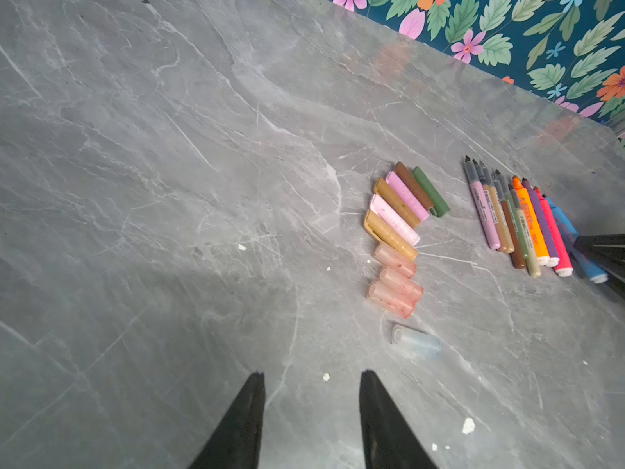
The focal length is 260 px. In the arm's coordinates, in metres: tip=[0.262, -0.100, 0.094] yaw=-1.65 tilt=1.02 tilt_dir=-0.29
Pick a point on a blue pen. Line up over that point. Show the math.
Blue pen: pixel (563, 223)
Where the gripper would land: (266, 394)
Offset right in the image: about 0.379 m
Offset up in the image: about 0.185 m
Image right, in the arm's axes = (cos(yaw), sin(yaw)) = (cos(-1.65), sin(-1.65)) = (-0.079, -0.997)
Image up, in the arm's axes = (-sin(yaw), cos(yaw)) = (0.997, -0.079)
Move = offset right * image right + offset up * image up = 0.379 * (-0.079, -0.997) + 0.185 * (0.997, -0.079) = (0.155, -0.392) m
New position = tip + move = (0.262, -0.100) + (0.155, -0.392) = (0.417, -0.492) m
Length of the move = sqrt(0.155^2 + (-0.392)^2) = 0.422 m
Already lined up (within 0.02 m)? 0.422 >= 0.02, so no
